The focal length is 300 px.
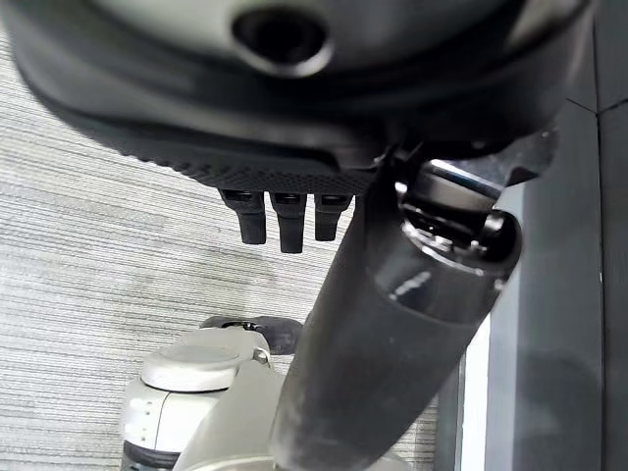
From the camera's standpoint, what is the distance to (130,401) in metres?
0.205

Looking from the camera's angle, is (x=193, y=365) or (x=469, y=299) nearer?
(x=469, y=299)

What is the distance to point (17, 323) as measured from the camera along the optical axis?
47.4cm

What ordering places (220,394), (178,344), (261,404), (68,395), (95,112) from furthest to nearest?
(68,395) > (178,344) > (220,394) > (261,404) > (95,112)

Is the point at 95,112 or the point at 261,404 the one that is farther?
the point at 261,404

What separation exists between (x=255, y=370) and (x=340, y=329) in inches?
6.84

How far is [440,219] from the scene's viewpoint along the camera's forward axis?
0.064 metres

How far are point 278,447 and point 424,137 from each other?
0.110 m

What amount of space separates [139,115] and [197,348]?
0.242m

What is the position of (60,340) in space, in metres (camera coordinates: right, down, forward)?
(-0.442, 0.153, 0.489)

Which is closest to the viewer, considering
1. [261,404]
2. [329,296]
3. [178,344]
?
[329,296]

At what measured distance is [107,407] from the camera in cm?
50.2

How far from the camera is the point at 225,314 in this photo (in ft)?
1.848

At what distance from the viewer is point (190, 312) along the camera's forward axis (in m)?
0.548

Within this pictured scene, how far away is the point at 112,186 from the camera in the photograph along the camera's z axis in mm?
528

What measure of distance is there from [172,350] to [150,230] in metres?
0.376

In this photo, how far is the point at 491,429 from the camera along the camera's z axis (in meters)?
0.518

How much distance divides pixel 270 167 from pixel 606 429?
0.852 m

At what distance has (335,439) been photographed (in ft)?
0.291

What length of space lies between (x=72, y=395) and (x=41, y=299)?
0.166 m

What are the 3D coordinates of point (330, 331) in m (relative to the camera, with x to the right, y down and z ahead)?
(0.001, 0.023, 0.080)

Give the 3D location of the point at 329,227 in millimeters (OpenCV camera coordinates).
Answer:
(1, -13, 191)
